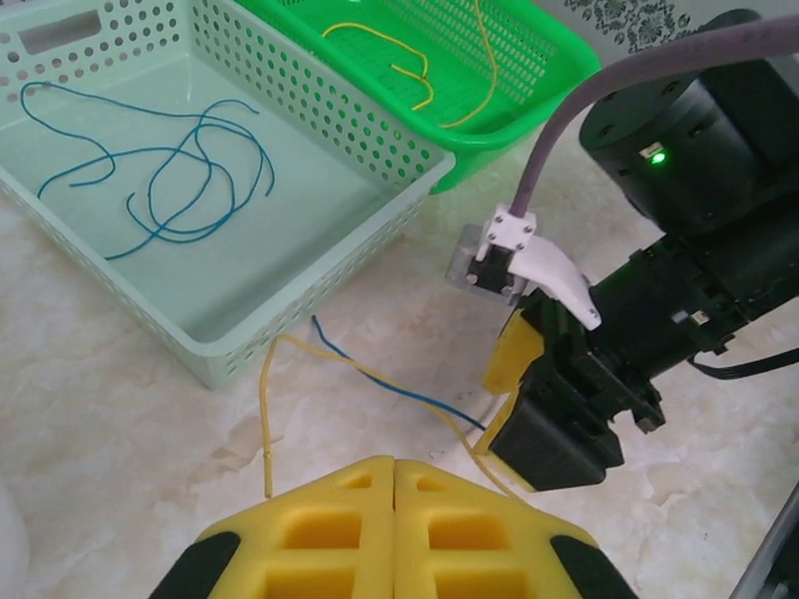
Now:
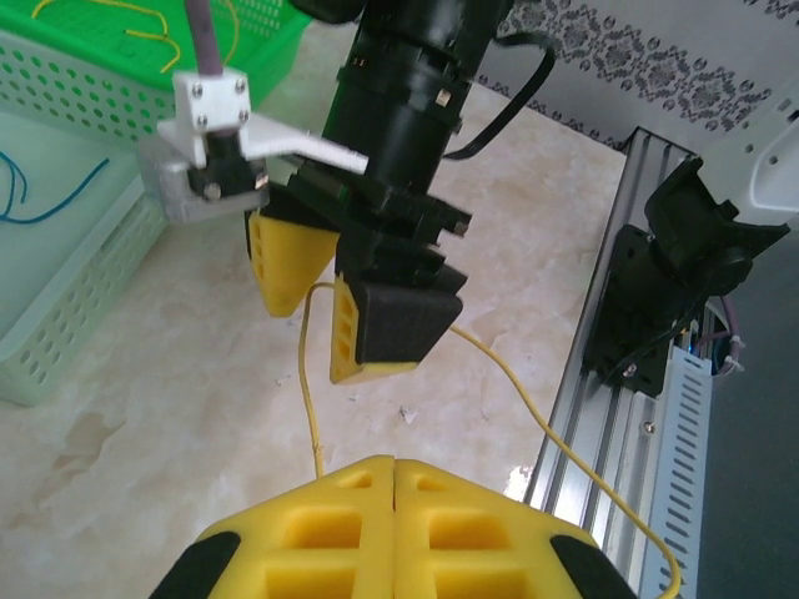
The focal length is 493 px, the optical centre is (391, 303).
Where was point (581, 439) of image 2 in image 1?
out of view
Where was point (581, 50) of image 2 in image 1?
out of view
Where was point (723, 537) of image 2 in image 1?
out of view
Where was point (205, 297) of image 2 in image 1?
[387, 340]
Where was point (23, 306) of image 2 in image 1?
[234, 292]
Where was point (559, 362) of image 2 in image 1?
[743, 556]
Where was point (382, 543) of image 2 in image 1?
on the gripper
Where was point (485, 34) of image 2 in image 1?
moved
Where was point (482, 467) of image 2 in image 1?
out of view
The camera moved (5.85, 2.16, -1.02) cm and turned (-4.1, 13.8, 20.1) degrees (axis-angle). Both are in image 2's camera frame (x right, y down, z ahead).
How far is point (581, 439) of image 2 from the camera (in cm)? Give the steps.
Same point in image 1: out of view, so can't triangulate
Depth ≈ 38.4 cm
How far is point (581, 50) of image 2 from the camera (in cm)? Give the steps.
Same point in image 1: out of view, so can't triangulate
Depth ≈ 62.9 cm
